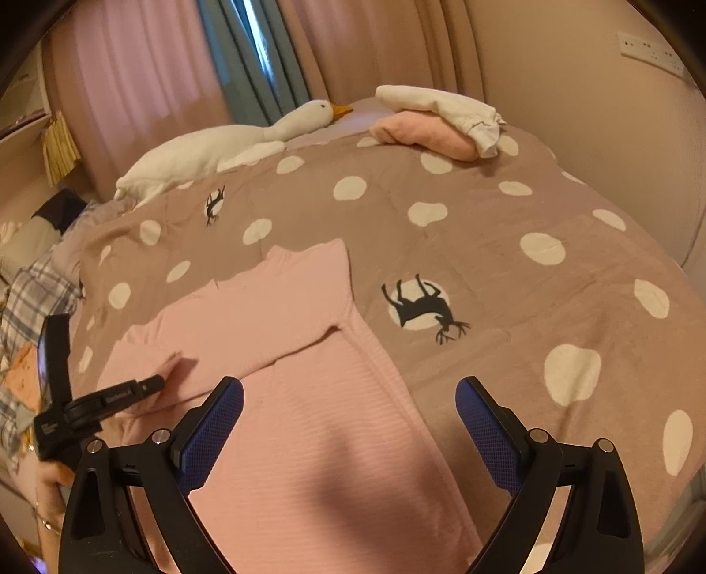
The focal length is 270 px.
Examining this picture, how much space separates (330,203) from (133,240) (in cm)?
52.7

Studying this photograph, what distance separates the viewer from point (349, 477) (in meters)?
0.18

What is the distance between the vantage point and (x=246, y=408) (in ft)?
0.81

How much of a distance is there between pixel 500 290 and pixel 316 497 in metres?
0.28

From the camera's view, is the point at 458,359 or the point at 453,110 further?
the point at 453,110

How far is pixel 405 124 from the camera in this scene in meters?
0.46

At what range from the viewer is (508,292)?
0.885 ft

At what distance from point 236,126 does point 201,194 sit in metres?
0.32

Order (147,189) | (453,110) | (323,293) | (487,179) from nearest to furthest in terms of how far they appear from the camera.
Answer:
(323,293)
(453,110)
(487,179)
(147,189)

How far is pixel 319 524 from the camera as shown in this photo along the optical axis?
6.24 inches

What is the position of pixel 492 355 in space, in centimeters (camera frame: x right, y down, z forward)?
(12.9, 4.8, 22.6)

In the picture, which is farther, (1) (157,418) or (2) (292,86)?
(2) (292,86)

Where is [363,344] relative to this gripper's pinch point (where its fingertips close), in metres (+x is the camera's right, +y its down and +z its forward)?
(0.010, 0.004, 0.138)

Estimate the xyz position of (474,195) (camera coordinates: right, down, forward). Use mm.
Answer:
(214, -190, 419)

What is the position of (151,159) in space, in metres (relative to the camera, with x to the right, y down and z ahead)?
(-0.593, -0.426, 0.557)

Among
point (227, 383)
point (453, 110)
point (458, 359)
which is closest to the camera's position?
point (227, 383)

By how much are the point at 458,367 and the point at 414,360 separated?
0.04 m

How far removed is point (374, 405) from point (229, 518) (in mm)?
173

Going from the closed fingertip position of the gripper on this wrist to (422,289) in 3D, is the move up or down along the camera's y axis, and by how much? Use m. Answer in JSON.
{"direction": "up", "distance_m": 0.053}

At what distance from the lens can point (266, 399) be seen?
250 mm

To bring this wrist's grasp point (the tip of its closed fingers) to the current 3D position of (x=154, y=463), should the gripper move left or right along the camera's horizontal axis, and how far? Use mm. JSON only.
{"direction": "left", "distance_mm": 57}

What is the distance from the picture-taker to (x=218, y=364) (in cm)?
28.9

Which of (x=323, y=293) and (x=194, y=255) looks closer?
(x=323, y=293)

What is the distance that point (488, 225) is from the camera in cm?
35.5

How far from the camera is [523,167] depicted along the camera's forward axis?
455mm

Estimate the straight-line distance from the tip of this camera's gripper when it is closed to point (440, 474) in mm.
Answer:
120

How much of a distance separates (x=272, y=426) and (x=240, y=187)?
53.5 centimetres
